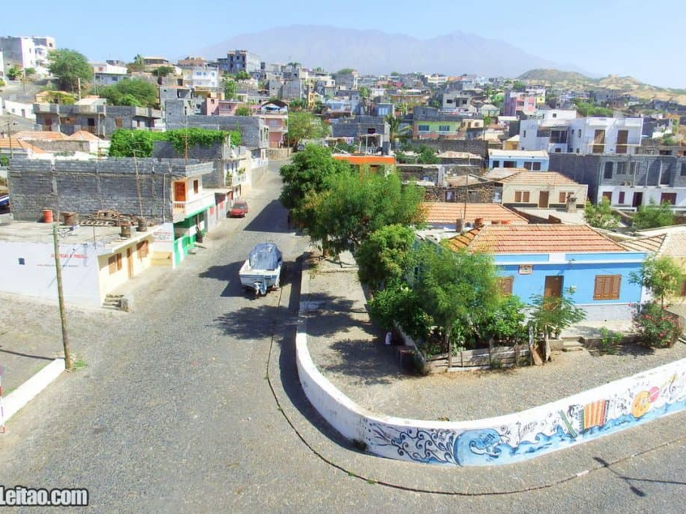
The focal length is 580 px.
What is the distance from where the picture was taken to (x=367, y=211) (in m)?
19.3

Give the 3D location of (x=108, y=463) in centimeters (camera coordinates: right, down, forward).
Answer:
(-496, 436, 1218)

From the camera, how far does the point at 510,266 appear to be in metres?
19.0

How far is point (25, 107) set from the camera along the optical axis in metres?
76.2

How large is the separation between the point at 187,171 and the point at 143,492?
1886cm

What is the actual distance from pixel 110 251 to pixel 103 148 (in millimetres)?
30291

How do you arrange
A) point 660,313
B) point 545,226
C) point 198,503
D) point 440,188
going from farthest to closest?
point 440,188 → point 545,226 → point 660,313 → point 198,503

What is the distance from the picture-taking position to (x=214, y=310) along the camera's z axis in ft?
71.6

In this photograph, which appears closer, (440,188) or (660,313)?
(660,313)

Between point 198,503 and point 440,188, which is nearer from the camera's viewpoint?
point 198,503

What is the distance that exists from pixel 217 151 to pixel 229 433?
28.1 metres

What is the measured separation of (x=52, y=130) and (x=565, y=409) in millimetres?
64674

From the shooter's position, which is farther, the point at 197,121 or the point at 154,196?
the point at 197,121

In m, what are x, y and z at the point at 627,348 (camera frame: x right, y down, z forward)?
(8.57, 2.77, 17.57)

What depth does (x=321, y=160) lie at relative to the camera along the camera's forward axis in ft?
92.5

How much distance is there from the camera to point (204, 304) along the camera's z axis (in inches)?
885

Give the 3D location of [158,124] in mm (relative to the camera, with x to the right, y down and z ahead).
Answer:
(-21805, -15661, 68206)

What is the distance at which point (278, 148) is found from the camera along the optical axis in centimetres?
7190

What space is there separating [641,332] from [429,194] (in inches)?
676

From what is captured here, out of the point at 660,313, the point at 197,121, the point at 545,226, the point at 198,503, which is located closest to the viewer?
the point at 198,503

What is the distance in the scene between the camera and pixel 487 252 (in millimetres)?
17279

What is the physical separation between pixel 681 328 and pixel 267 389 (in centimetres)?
1252

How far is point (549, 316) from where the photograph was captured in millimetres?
16551
